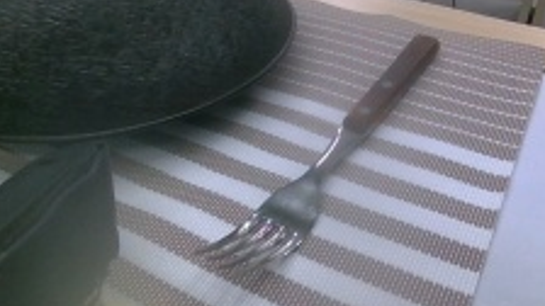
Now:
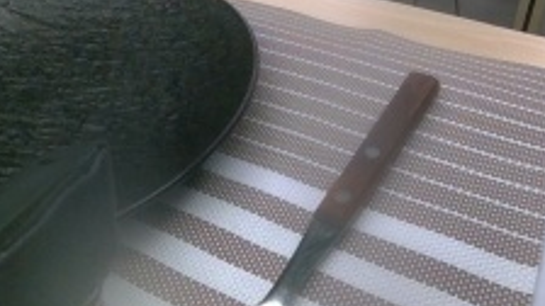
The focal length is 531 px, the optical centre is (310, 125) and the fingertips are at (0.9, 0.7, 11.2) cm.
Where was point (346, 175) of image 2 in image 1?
[366, 97]
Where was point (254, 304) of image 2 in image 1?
[296, 179]
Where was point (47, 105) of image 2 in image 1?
[123, 51]
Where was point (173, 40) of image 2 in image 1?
[222, 8]
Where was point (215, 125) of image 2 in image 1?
[262, 61]
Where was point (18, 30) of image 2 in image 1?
[93, 0]
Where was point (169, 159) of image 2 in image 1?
[227, 82]
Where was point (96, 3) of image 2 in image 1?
out of view
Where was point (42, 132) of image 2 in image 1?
[122, 68]
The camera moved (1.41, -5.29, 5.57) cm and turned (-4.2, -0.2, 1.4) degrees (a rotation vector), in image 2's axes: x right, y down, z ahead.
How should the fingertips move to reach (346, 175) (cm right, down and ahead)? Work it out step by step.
Match in image 1: (366, 97)
Lens distortion: small
Without the rotation = (366, 97) rotated by (4.2, 0.2, -1.4) degrees = (367, 56)
Parallax in y = 56 - 175 = -119 px
Pixels from centre = 56 - 125 = -69 px
Depth = (focal length * move down - pixels from centre * move ahead) / parallax = (531 * (-5.29) - (-69) * 5.57) / (-119) = (-2808.99 - (-384.33)) / (-119) = -2424.66 / (-119) = 20.4 cm
Right of the camera = (x - centre x) * depth / focal length = (346 - 310) * 20.4 / 531 = 1.4 cm
Down from the camera = (y - centre y) * depth / focal length = (175 - 125) * 20.4 / 531 = 1.9 cm
From the fingertips = (right, down, depth) - fingertips = (1.4, 1.9, 20.4) - (0.9, 0.7, 11.2) = (0.5, 1.2, 9.2) cm
Is that point where the fingertips would close? no
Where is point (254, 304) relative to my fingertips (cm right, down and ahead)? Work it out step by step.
Match in image 1: (296, 179)
Lens distortion: small
Without the rotation = (296, 179) rotated by (4.2, 0.2, -1.4) degrees = (299, 140)
Parallax in y = 140 - 304 = -164 px
Pixels from centre = 140 - 125 = 15 px
Depth = (focal length * move down - pixels from centre * move ahead) / parallax = (531 * (-5.29) - 15 * 5.57) / (-164) = (-2808.99 - 83.55) / (-164) = -2892.54 / (-164) = 17.6 cm
Right of the camera = (x - centre x) * depth / focal length = (254 - 310) * 17.6 / 531 = -1.9 cm
Down from the camera = (y - centre y) * depth / focal length = (304 - 125) * 17.6 / 531 = 5.9 cm
From the fingertips = (right, down, depth) - fingertips = (-1.9, 5.9, 17.6) - (0.9, 0.7, 11.2) = (-2.8, 5.2, 6.4) cm
Is that point where the fingertips would close? no
